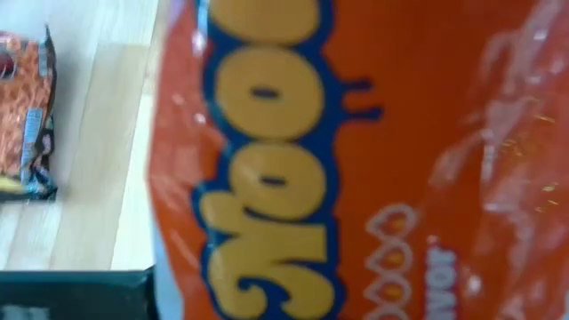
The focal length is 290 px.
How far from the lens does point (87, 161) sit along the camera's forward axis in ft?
0.794

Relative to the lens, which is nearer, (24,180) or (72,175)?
(24,180)

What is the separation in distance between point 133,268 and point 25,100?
6.07 inches

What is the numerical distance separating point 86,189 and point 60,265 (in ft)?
0.203

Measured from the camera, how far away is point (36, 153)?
8.68 inches

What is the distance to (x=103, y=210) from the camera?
236 millimetres

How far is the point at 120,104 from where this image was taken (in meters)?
0.252

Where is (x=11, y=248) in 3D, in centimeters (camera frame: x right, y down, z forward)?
(-22.0, 6.8, 22.7)

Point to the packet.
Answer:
[356,160]

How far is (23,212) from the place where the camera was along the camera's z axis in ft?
0.762

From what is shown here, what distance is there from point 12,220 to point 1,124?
0.257 feet

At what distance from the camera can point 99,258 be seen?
0.754 feet

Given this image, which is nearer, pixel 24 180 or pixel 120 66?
pixel 24 180

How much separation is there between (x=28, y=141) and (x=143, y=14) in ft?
0.480

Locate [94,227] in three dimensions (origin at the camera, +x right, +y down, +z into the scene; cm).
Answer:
(-15.8, 5.3, 23.4)

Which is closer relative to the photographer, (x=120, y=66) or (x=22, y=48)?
(x=22, y=48)

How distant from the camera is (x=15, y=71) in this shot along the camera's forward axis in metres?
0.215

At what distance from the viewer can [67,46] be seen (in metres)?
0.257
